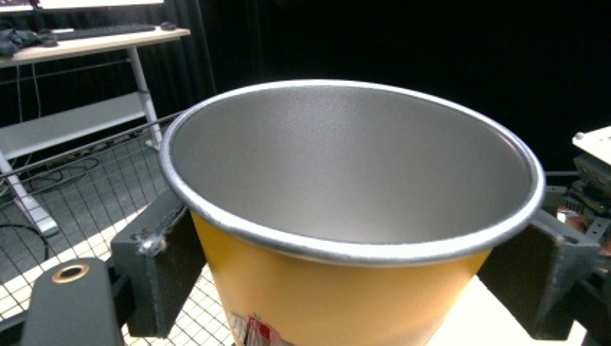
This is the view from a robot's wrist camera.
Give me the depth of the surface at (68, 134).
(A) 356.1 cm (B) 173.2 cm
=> (B) 173.2 cm
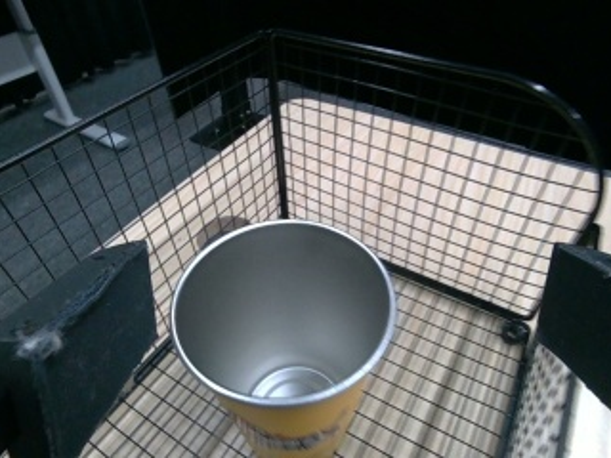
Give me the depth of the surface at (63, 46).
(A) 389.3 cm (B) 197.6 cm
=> (B) 197.6 cm
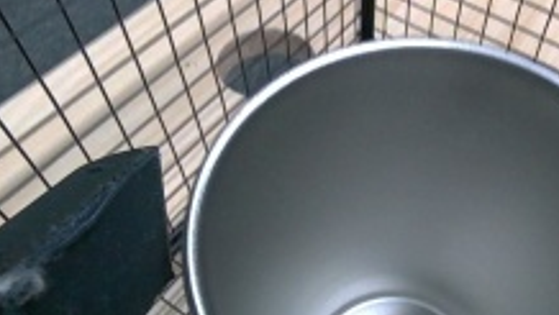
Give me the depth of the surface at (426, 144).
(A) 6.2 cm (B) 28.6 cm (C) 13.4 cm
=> (C) 13.4 cm
